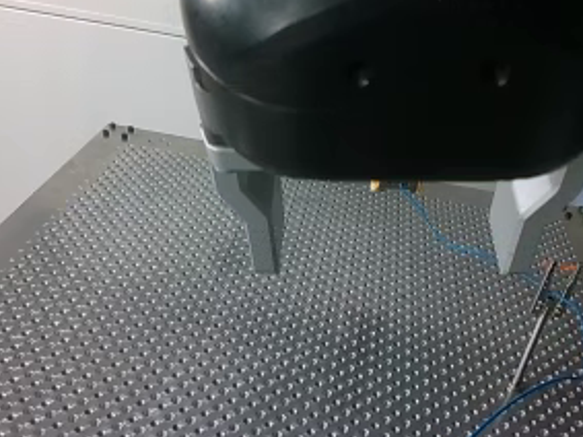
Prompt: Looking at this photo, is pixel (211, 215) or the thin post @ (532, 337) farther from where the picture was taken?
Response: Pixel (211, 215)

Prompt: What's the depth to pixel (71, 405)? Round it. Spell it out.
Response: Twenty-three inches

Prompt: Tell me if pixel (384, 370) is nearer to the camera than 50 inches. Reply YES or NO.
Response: YES

